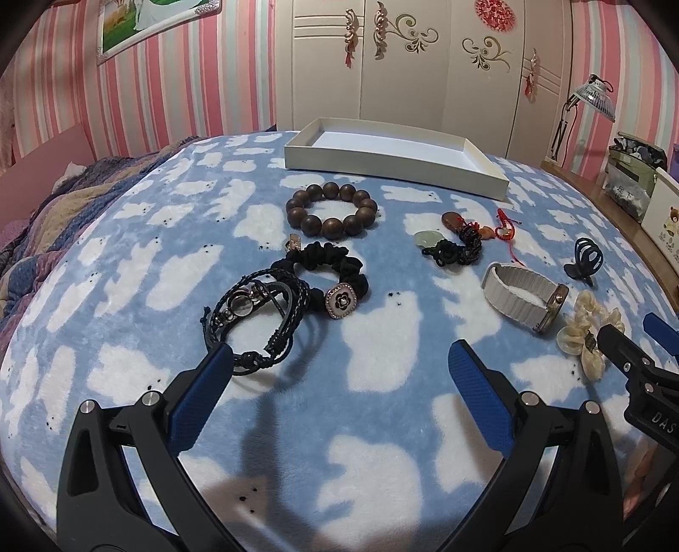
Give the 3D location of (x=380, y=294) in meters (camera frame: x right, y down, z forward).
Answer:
(0.030, 0.017, 0.191)

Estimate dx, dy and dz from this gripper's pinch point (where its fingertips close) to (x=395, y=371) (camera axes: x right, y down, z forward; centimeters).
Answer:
(3.4, 2.5, 1.5)

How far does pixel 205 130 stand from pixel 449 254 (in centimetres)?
211.2

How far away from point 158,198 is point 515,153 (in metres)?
1.57

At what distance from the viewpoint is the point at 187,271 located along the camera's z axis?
0.20 metres

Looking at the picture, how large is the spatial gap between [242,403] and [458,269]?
0.20 metres

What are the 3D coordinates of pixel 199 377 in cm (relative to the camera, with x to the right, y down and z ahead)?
(-4.9, 3.8, 7.8)

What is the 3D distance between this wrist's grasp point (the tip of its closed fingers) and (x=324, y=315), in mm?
45

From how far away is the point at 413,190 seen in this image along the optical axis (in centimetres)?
32.4

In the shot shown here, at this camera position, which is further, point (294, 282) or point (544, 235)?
point (544, 235)

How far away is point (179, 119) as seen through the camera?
5.033ft

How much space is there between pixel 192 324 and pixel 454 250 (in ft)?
0.70

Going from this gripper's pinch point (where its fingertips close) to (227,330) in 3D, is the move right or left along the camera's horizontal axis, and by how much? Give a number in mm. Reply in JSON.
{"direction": "left", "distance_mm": 74}

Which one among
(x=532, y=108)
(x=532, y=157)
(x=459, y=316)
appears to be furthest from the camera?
(x=532, y=157)

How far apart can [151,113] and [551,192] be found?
252.7cm

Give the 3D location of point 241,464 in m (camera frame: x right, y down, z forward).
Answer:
(-0.049, 0.098, 0.098)

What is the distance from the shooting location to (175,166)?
1.262 ft

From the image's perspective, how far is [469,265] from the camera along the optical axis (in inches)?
8.62

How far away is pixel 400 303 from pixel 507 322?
89 mm

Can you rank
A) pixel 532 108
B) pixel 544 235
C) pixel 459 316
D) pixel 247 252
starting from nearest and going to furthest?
pixel 459 316 < pixel 247 252 < pixel 544 235 < pixel 532 108

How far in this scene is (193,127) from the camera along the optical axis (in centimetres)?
159.8

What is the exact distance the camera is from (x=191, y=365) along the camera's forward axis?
13.8cm

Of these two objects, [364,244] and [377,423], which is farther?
[364,244]

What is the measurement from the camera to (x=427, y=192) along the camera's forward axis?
0.32 meters

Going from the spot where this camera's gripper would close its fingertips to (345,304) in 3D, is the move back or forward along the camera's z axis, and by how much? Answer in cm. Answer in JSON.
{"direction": "forward", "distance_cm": 4.3}

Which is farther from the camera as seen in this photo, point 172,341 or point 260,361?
point 172,341

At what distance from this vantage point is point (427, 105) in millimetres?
1019
